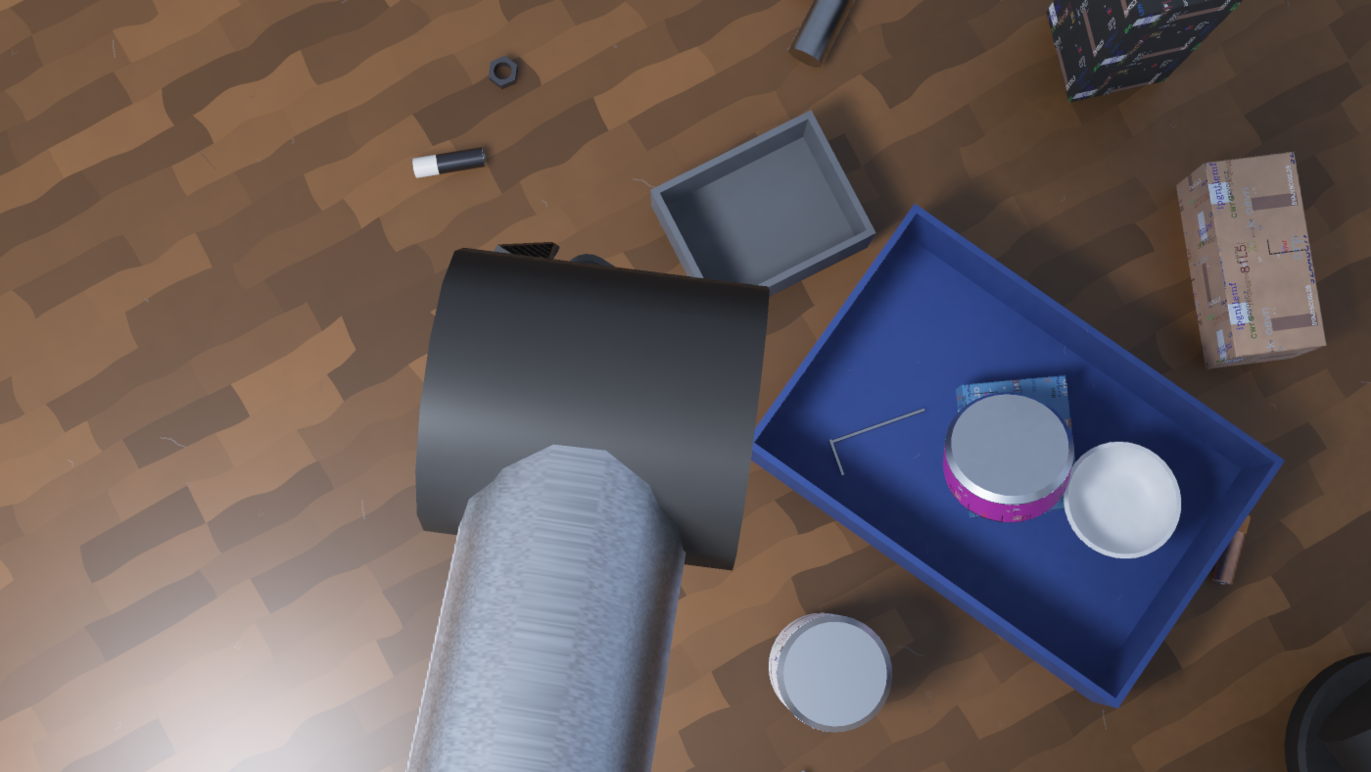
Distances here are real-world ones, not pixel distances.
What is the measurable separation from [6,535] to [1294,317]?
2.954 ft

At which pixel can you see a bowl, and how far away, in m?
(1122, 500), 1.253 m

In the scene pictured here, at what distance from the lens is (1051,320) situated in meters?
1.26

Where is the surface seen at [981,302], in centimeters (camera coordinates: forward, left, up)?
(129.9, -21.1, 6.0)

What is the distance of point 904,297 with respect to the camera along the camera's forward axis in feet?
4.26

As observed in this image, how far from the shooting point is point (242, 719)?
4.156 ft

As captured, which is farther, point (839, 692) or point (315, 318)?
point (315, 318)

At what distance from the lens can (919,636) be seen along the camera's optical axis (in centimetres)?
127.6

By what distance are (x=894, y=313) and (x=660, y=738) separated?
1.117ft

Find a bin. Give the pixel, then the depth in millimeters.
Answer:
(765, 211), 1305 millimeters

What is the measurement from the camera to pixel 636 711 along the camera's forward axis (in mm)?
616

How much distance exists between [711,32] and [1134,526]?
46.1 centimetres

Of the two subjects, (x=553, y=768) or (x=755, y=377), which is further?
(x=755, y=377)

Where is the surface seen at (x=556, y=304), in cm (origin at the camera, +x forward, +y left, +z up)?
(64.8, 4.6, 2.9)

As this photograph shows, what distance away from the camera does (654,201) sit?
1266mm

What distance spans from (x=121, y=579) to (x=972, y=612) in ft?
1.94

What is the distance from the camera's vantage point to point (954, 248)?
49.26 inches

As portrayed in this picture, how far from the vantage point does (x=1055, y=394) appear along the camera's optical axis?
4.137 ft

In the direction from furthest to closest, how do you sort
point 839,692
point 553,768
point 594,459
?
point 839,692, point 594,459, point 553,768
